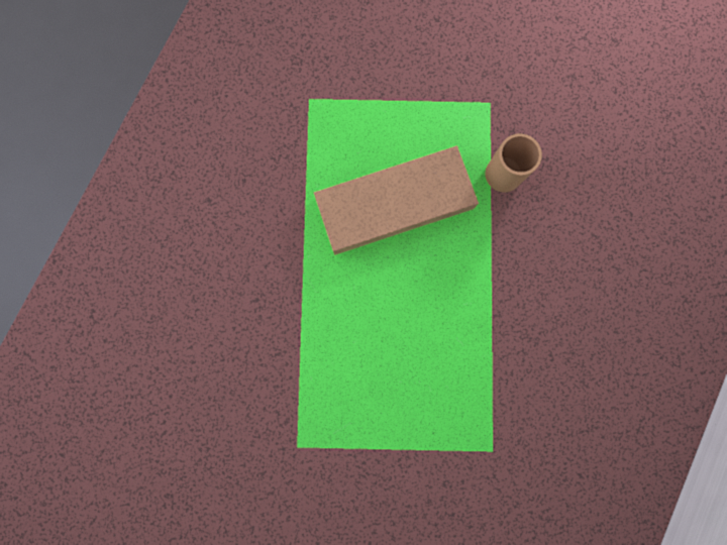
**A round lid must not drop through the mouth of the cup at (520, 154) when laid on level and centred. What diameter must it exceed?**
0.050 m.

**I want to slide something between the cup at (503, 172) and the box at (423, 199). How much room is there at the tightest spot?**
0.033 m.

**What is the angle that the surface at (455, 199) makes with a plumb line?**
90 deg.

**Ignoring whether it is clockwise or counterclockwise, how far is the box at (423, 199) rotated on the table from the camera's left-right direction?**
19 deg.

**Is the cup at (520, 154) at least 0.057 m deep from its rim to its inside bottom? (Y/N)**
Y.

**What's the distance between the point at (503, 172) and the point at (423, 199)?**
0.116 m.

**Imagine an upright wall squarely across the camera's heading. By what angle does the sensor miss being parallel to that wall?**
83 deg.

